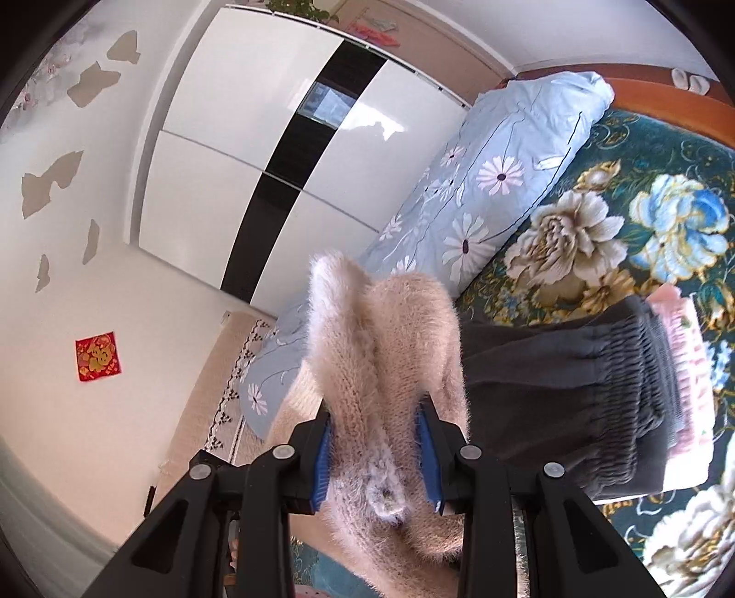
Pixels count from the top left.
### Give me the range from the camera to the point at (339, 91). Answer in feet. Answer in a sentence.
The camera sees the point at (339, 91) at a depth of 4.1 ft.

### Depth comparison between the point at (486, 119) and the point at (152, 443): which is farther? Answer in a sentence.
In this photo, of the point at (486, 119) and the point at (152, 443), the more distant one is the point at (152, 443).

### Work out how far the point at (293, 155) is from the camera's viewpoint. Answer in feet. Answer in a sentence.
The photo places the point at (293, 155) at a depth of 5.0 ft.

### How far away does the point at (219, 229) sit from the point where this was shot, in feet? Answer in a sentence.
Seen from the camera, the point at (219, 229) lies at a depth of 5.9 ft.

